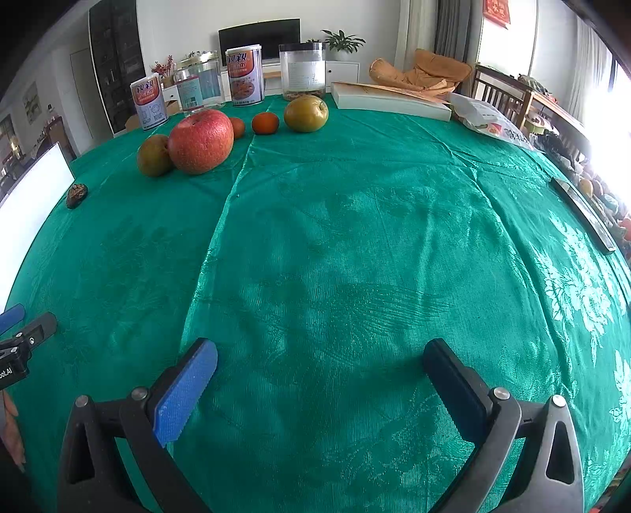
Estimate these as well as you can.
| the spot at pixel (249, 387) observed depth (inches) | 4 |
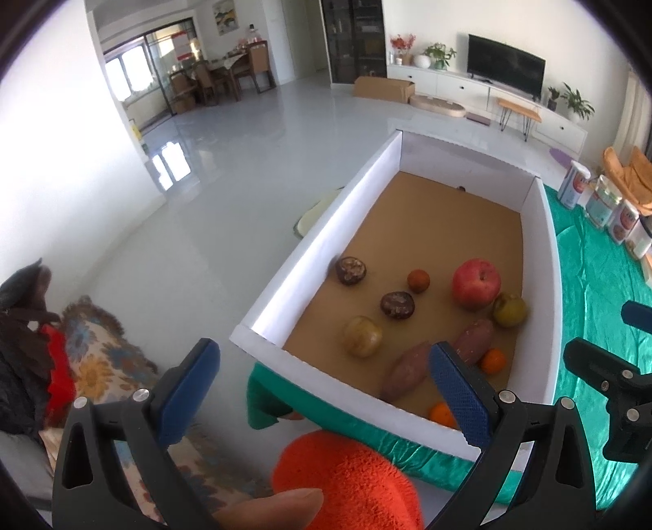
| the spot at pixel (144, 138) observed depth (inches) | 121 |
